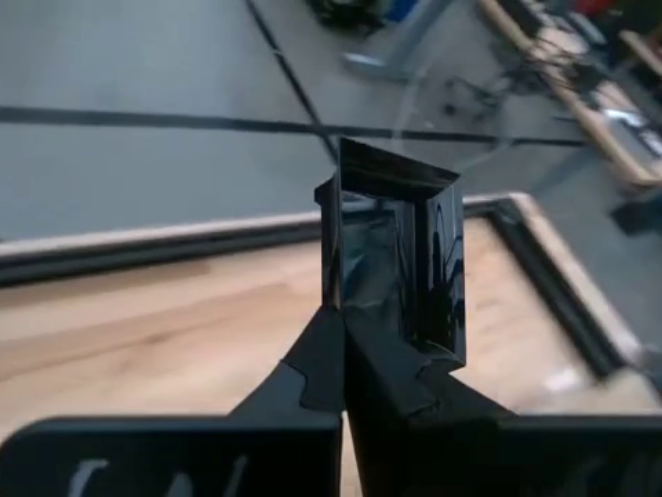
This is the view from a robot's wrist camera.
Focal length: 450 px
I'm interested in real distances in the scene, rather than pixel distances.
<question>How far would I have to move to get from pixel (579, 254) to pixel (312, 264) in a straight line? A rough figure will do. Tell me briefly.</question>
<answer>The distance from pixel (579, 254) to pixel (312, 264) is 2.7 meters.</answer>
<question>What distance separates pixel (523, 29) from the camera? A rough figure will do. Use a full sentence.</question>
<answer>Relative to the camera, pixel (523, 29) sits at a depth of 1.9 meters.</answer>
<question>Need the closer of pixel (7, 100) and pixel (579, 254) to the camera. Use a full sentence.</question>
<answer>For pixel (7, 100) versus pixel (579, 254), closer to the camera is pixel (7, 100).</answer>
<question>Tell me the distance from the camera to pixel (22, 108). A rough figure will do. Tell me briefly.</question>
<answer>From the lens, pixel (22, 108) is about 1.4 meters away.</answer>
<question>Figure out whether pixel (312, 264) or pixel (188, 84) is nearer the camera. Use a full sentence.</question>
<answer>Comparing pixel (188, 84) and pixel (312, 264), the smaller distance from the camera belongs to pixel (312, 264).</answer>
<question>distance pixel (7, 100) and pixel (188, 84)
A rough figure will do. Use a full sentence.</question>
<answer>Taking depth into account, pixel (7, 100) and pixel (188, 84) are 0.7 meters apart.</answer>
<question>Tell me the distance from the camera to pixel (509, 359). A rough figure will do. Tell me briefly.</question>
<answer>Pixel (509, 359) appears at a camera distance of 0.6 meters.</answer>
